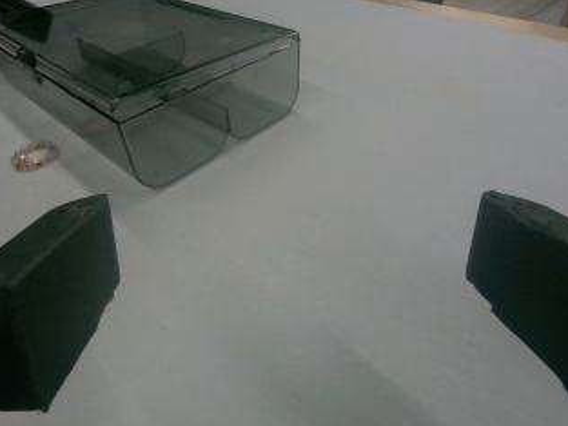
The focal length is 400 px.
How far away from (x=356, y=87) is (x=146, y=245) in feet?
0.620

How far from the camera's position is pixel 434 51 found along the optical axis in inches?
12.88

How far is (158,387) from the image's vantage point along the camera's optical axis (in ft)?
0.422

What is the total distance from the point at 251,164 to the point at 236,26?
3.43 inches

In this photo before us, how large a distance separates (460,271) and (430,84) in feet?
0.560

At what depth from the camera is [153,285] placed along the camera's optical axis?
6.27 inches

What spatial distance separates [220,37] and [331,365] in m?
0.183

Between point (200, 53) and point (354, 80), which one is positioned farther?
point (354, 80)

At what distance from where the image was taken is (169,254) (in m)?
0.172

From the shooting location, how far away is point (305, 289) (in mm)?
157

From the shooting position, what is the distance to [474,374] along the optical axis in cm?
13.1

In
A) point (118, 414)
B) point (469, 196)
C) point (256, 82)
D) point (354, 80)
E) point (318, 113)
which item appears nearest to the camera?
point (118, 414)

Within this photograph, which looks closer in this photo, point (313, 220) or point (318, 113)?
point (313, 220)

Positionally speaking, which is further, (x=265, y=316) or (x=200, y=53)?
(x=200, y=53)

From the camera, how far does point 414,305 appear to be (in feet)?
0.496

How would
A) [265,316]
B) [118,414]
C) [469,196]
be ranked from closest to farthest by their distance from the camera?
[118,414]
[265,316]
[469,196]

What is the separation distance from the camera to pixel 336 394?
12.7 cm

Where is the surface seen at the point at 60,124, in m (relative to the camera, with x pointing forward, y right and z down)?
(0.256, -0.150, -0.060)

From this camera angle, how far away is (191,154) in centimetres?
20.7

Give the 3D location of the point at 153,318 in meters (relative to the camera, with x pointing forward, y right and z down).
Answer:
(0.148, -0.050, 0.040)

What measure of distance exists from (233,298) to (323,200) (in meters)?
0.070

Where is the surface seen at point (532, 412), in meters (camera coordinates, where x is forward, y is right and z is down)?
(0.123, 0.075, 0.061)
